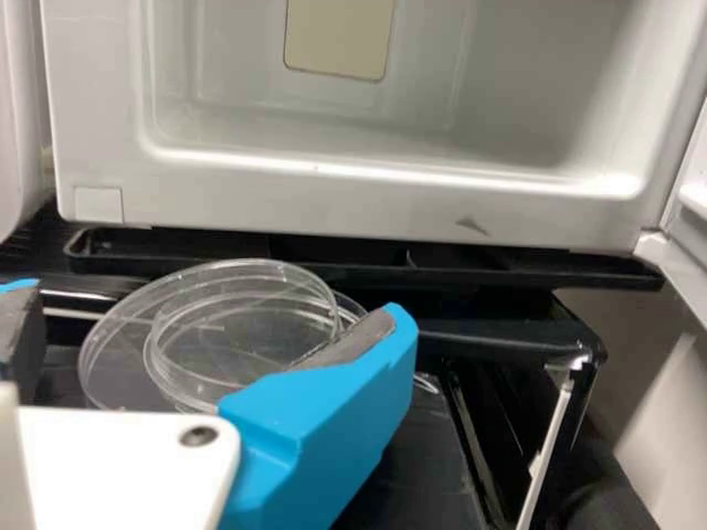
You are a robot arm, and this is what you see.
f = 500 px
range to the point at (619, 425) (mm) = 373
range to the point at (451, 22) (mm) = 491
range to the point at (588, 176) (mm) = 318
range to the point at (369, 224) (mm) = 258
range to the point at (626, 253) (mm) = 304
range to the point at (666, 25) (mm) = 269
